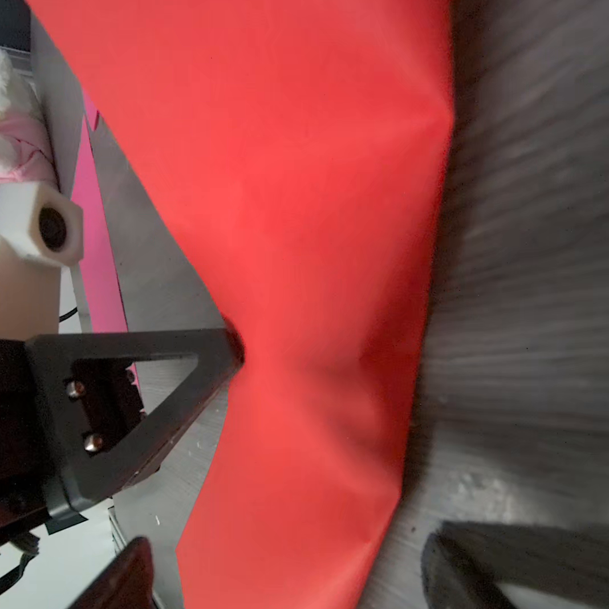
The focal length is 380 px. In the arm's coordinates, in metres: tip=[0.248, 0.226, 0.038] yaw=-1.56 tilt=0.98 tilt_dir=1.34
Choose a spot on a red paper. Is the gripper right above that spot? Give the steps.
Red paper: pixel (275, 104)
Where the gripper would land: (378, 513)
Error right in the image: about -0.017 m
Error up in the image: about 0.098 m
Image right, in the arm's axes = (cos(yaw), sin(yaw)) = (cos(-1.56), sin(-1.56)) = (0.011, -1.000)
Image up, in the arm's axes = (-sin(yaw), cos(yaw)) = (1.000, 0.011)
Move = error right * image right + error up * image up = -0.017 * (0.011, -1.000) + 0.098 * (1.000, 0.011) = (0.098, 0.018) m
Target = tip + move = (0.248, 0.226) + (0.098, 0.018) = (0.346, 0.244) m
Length of the move = sqrt(0.098^2 + 0.018^2) = 0.100 m
Lined up (within 0.02 m)? 0.100 >= 0.02, so no
